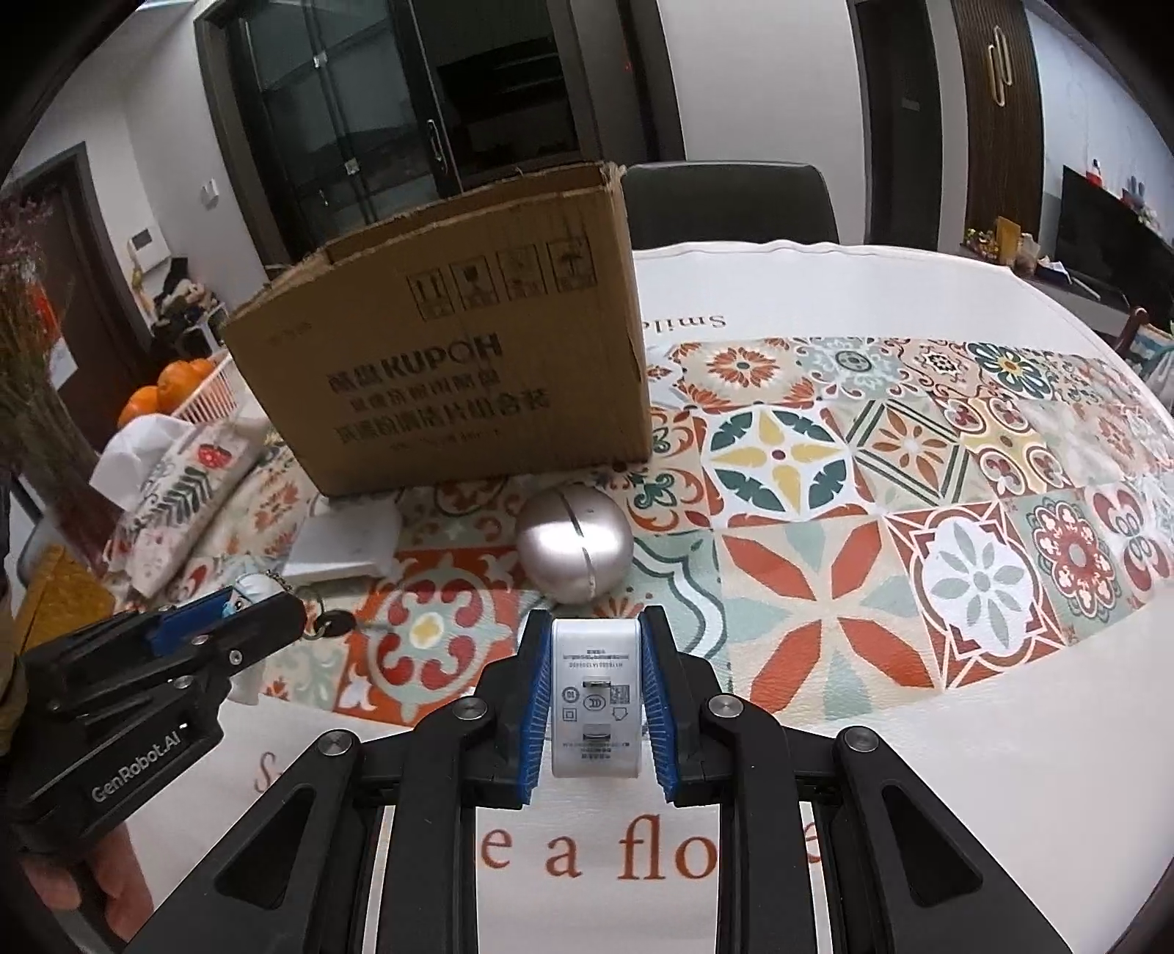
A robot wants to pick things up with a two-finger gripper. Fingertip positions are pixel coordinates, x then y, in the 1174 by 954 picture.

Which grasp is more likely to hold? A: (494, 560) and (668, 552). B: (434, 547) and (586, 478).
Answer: A

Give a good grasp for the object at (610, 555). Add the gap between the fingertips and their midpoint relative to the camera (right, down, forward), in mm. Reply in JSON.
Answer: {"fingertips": [[505, 580], [653, 528]], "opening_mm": 73, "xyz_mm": [-7, 22, 208]}

